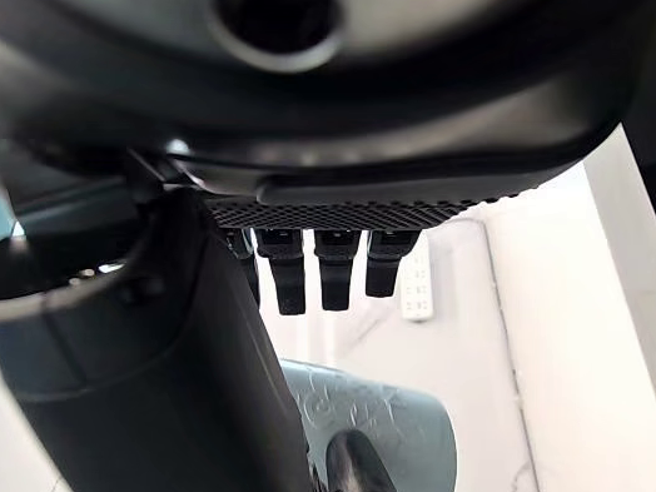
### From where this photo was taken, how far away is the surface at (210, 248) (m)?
0.06 meters

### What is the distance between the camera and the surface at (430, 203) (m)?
0.07 meters

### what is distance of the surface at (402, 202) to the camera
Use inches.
3 inches

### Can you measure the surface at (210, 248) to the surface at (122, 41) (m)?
0.03 meters

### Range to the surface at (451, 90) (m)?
0.05 meters

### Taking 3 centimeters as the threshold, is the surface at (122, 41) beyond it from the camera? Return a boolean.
True

